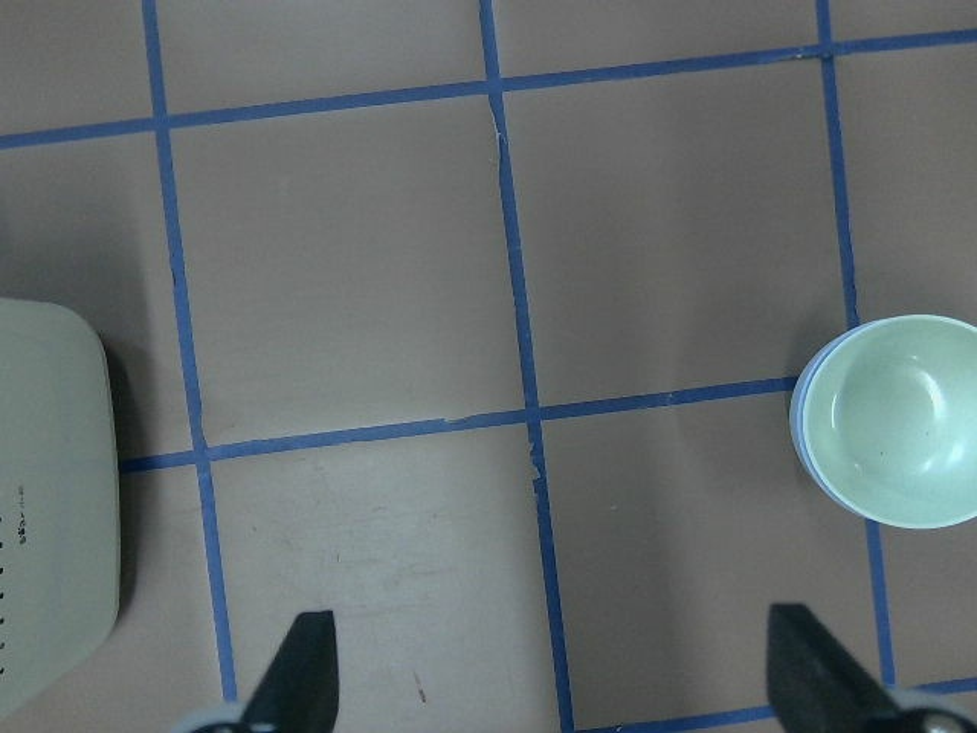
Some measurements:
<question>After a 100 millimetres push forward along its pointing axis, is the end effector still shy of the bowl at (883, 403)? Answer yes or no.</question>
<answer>Yes</answer>
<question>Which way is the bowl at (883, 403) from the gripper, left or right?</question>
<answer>Right</answer>
